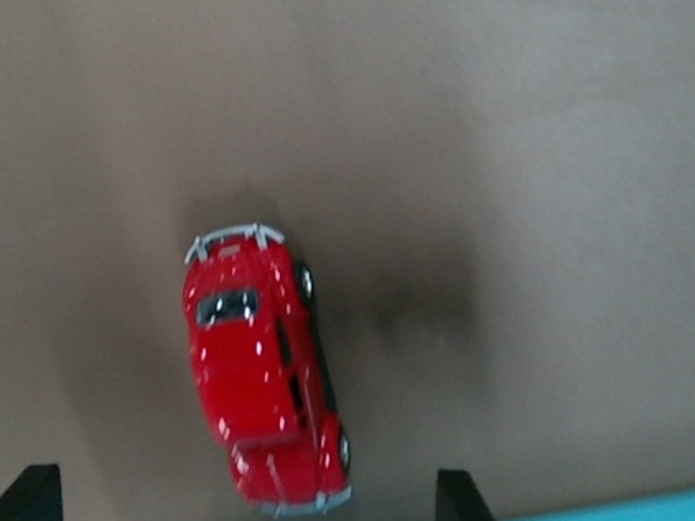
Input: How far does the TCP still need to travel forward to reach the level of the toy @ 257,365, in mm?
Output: 54
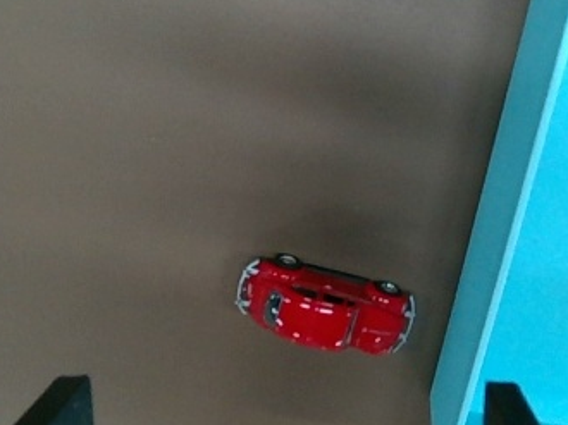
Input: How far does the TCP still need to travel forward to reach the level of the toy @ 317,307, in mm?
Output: 243
